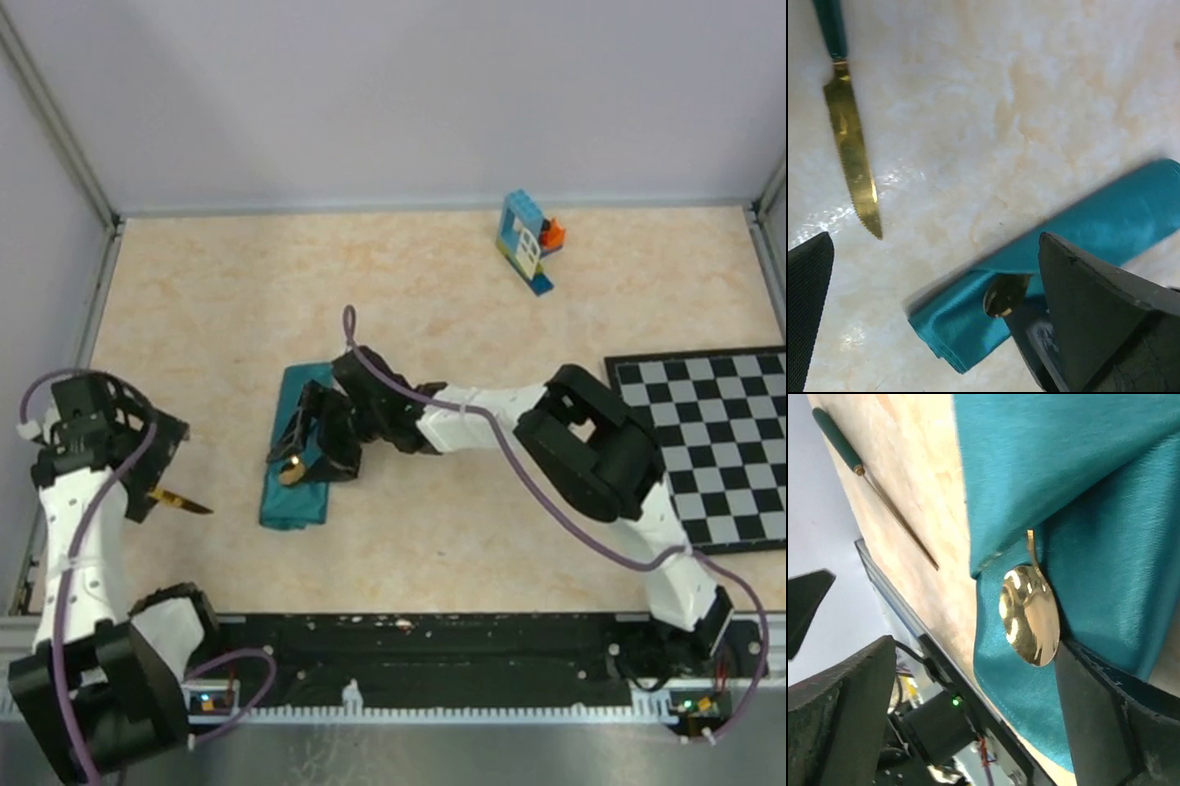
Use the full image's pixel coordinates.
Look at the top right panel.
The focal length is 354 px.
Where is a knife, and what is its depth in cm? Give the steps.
Position in the image: (853, 155)
Edges: (831, 122), (859, 117)
Apparent size = sqrt((859 - 831)^2 + (122 - 117)^2) = 28 px
Real size ≈ 1.5 cm
Distance = focal length * real size / apparent size = 354 * 1.5 / 28 = 19.0 cm
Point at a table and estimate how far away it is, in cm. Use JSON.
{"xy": [1074, 81], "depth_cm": 23.4}
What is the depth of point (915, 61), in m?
0.194
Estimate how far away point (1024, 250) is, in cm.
27.2
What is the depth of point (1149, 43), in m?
0.240
